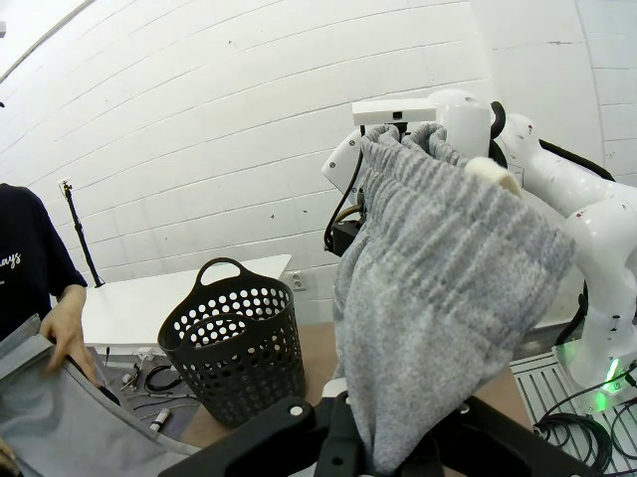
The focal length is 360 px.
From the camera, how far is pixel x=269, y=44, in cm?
145.8 cm
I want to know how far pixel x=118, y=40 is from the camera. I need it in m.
1.501 m
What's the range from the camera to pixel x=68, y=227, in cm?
194.9 cm
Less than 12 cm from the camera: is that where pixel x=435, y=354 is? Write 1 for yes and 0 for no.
1
